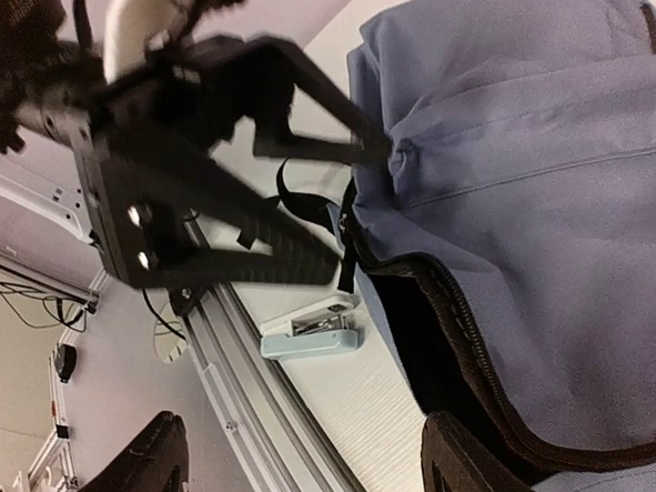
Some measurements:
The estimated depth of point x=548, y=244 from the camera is 21 cm.
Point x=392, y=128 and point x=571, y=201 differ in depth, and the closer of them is point x=571, y=201.
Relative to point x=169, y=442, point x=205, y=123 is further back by 8 cm.
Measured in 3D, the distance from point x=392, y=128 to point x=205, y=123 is 15 cm.
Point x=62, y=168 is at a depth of 53 cm.
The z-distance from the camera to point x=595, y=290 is 18 cm.
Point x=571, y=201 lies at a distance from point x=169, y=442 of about 24 cm.
